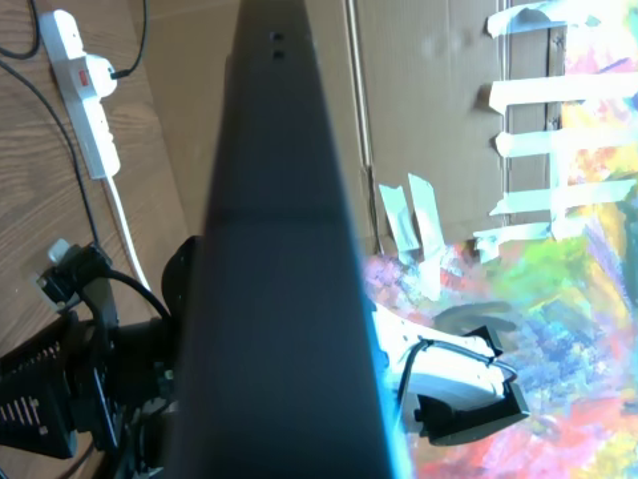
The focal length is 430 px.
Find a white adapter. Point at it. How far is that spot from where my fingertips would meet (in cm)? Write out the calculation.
Where the fingertips would meet: at (266, 393), depth ~ 9.5 cm
White adapter: at (81, 71), depth ~ 51.6 cm
Ahead = object depth - fingertip depth = 51.6 - 9.5 = 42.1 cm
Right of the fingertips ~ -22.7 cm
Down from the fingertips ~ -23.7 cm
Distance = sqrt(ahead**2 + right**2 + down**2) = sqrt(42.1**2 + (-22.7)**2 + (-23.7)**2) = 53.4 cm
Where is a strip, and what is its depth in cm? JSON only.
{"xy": [610, 85], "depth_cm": 92.9}
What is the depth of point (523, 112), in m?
0.947
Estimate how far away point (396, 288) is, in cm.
110.5
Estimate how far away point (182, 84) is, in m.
0.931
